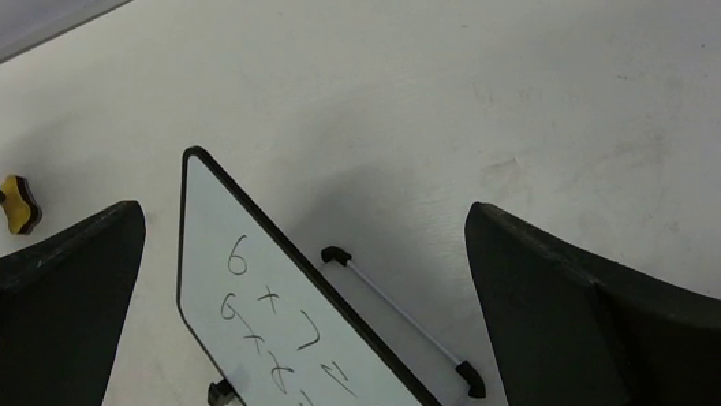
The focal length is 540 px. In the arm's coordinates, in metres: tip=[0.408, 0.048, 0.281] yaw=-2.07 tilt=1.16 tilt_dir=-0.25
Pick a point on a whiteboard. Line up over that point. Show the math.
Whiteboard: pixel (327, 391)
Going straight down, the gripper lands at: (491, 242)
Error right in the image ≈ -0.079 m
Error up in the image ≈ -0.089 m
Image right, in the arm's axes = (cos(yaw), sin(yaw)) = (cos(-2.07), sin(-2.07)) = (-0.479, -0.878)
Image up, in the arm's axes = (-sin(yaw), cos(yaw)) = (0.878, -0.479)
Move = error right · image right + error up · image up = -0.079 · (-0.479, -0.878) + (-0.089) · (0.878, -0.479) = (-0.040, 0.112) m
Goal = tip + move = (0.408, 0.048) + (-0.040, 0.112) = (0.368, 0.160) m
Distance to move = √((-0.040)² + 0.112²) = 0.119 m
Already lined up (within 0.02 m)? 0.119 ≥ 0.02, so no
